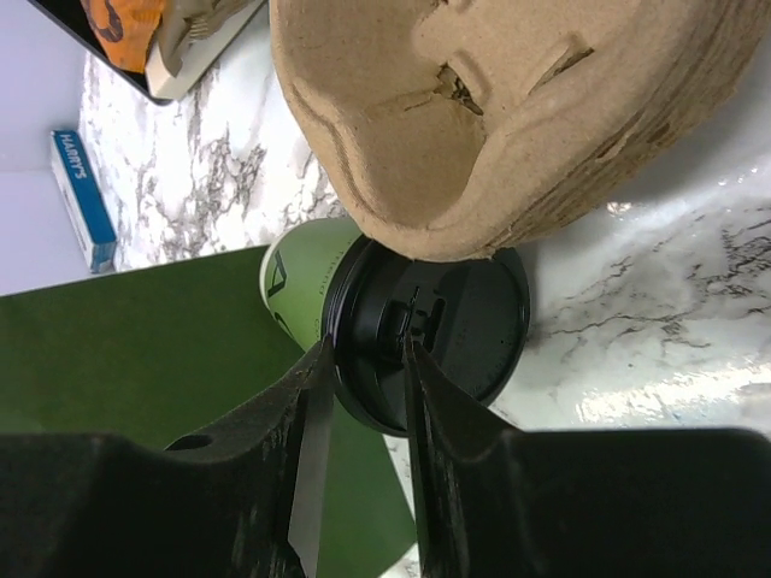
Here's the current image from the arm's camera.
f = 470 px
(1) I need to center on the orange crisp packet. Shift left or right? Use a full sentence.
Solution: Relative to the end effector, the orange crisp packet falls on the left.
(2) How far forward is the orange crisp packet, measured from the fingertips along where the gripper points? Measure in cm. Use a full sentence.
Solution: The approach-axis offset between the TCP and the orange crisp packet is 24.4 cm.
